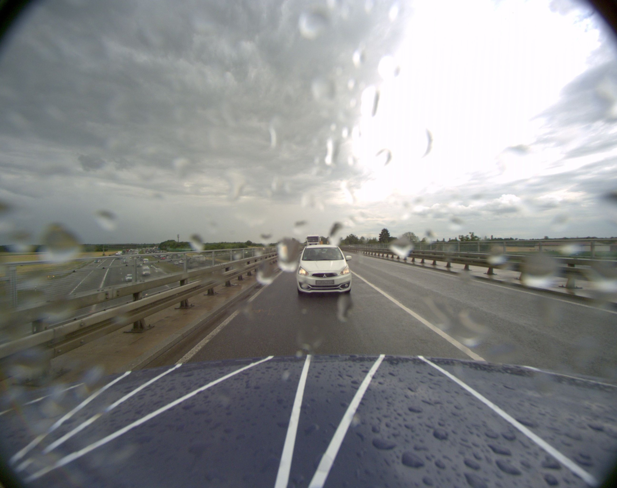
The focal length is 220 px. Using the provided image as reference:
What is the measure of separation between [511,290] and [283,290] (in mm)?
7396

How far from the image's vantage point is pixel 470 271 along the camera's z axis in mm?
10443

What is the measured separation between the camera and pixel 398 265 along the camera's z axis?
14826mm

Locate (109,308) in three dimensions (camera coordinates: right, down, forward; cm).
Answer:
(-292, 91, 315)

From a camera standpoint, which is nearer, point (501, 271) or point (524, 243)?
point (501, 271)

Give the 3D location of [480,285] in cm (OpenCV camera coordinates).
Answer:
(592, 136, 752)

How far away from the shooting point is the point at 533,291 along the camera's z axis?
20.9 ft

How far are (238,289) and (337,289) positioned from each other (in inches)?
146

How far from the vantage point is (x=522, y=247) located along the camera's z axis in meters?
10.7

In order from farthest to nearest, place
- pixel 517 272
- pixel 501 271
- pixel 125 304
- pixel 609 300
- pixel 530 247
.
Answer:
pixel 530 247 > pixel 501 271 > pixel 517 272 > pixel 609 300 > pixel 125 304

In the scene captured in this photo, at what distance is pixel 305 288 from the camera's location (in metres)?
6.51

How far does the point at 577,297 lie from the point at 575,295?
21 centimetres

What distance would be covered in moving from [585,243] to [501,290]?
4.55m

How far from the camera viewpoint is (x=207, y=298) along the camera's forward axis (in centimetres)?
631

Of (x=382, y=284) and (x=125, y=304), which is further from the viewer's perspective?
(x=382, y=284)

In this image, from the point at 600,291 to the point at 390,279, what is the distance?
572 cm

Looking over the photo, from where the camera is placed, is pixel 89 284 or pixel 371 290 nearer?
pixel 89 284

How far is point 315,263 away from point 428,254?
941cm

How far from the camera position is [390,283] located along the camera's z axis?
8461mm

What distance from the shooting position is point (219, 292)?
7302 millimetres

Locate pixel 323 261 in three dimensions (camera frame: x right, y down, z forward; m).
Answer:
(0.55, 0.58, 8.44)

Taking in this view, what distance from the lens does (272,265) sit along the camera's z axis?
15.8 metres

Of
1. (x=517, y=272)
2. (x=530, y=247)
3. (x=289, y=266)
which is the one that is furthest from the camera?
(x=289, y=266)
